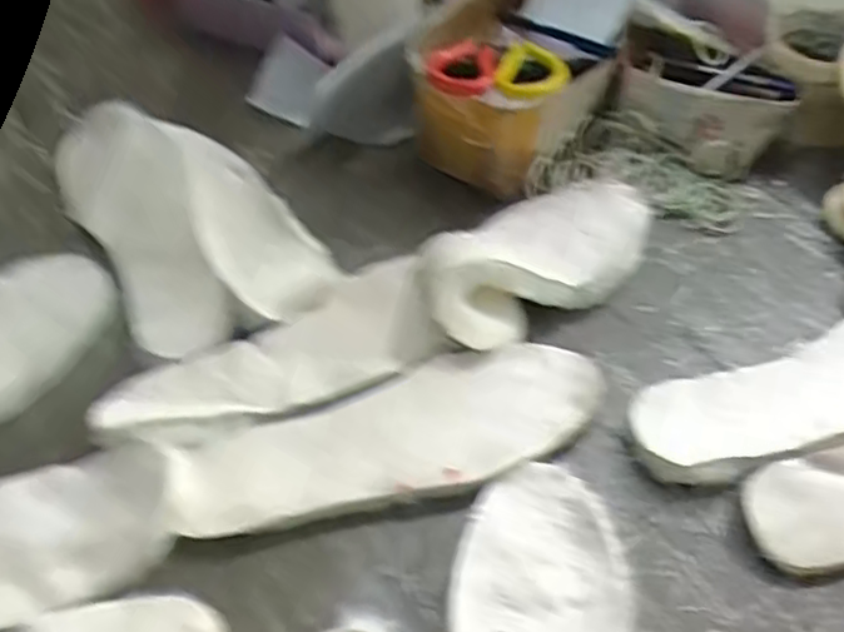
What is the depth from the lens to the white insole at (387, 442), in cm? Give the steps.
Edge pixels: (173, 525), (601, 369)
Actual span parallel to the image plane ≈ 28.2 cm
Span in pixels = √((601 − 173)² + (525 − 369)²) = 456 px
Focal length ≈ 810 px
Distance = focal length × actual span ÷ span in pixels = 810 × 28.2 ÷ 456 = 50.1 cm
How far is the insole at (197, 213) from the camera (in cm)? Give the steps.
Edge pixels: (102, 102), (228, 339)
Actual span parallel to the image plane ≈ 20.1 cm
Span in pixels = √((228 − 102)² + (339 − 102)²) = 268 px
Distance = focal length × actual span ÷ span in pixels = 810 × 20.1 ÷ 268 = 60.8 cm
